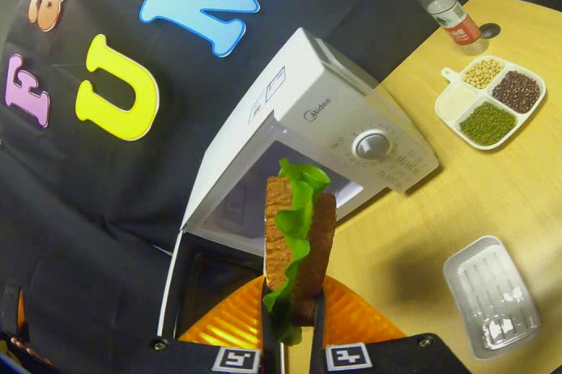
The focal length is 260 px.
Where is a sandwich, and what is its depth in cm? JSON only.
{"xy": [295, 244], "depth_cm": 11.1}
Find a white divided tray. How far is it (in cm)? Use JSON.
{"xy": [464, 96], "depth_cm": 33.6}
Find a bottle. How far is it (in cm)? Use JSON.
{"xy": [438, 2], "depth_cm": 28.8}
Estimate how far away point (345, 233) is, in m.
0.448
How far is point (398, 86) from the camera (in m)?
0.519
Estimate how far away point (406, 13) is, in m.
0.464
